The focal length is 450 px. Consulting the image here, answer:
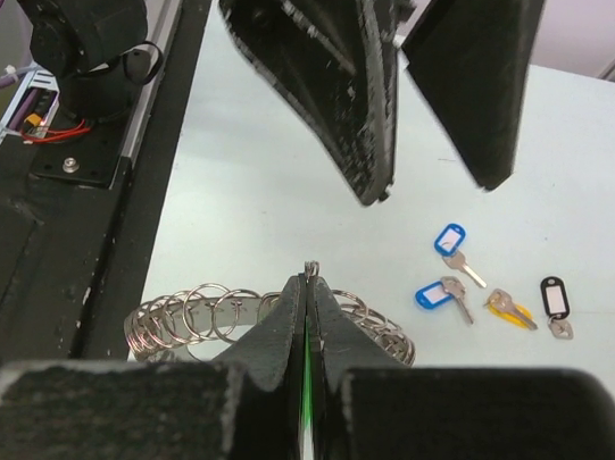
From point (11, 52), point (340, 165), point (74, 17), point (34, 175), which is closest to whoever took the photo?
point (340, 165)

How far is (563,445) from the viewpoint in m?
0.030

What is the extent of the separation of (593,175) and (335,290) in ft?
1.374

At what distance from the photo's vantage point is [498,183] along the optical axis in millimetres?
158

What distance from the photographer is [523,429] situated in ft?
0.102

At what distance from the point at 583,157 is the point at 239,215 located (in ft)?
1.585

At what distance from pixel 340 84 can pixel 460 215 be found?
0.405 m

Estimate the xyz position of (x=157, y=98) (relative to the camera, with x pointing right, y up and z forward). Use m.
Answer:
(-0.172, 0.151, 0.509)

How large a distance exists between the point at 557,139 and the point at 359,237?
362 millimetres

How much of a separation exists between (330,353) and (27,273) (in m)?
0.361

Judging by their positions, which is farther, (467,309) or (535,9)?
(467,309)

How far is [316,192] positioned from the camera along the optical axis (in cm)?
47.2

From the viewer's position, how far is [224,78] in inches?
21.17

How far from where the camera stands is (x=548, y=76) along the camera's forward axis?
0.695 meters

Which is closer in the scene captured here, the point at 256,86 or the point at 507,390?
the point at 507,390

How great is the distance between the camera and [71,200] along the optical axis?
403mm

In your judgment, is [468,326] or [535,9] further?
[468,326]

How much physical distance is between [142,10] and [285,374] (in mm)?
403

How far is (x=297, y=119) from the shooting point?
20.63 inches

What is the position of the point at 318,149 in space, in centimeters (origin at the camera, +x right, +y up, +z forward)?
(1.3, 9.1, 50.6)

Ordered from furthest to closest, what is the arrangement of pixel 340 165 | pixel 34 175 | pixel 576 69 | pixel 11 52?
pixel 576 69
pixel 11 52
pixel 34 175
pixel 340 165

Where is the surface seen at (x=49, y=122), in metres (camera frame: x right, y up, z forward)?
(-0.258, 0.108, 0.444)

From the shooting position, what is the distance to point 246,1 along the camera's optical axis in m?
0.143
